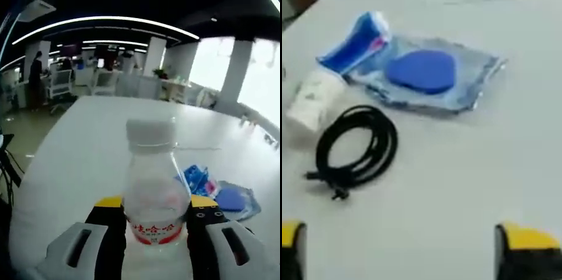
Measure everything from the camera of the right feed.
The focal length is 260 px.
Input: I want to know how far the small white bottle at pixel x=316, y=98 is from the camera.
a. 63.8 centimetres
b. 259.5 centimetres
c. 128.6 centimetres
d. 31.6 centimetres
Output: d. 31.6 centimetres
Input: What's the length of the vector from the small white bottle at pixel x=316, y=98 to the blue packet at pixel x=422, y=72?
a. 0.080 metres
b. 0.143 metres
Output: b. 0.143 metres
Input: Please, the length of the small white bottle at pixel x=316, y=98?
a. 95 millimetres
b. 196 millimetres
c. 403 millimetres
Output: a. 95 millimetres
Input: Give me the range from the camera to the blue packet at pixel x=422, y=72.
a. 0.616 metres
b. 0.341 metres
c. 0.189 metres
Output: b. 0.341 metres
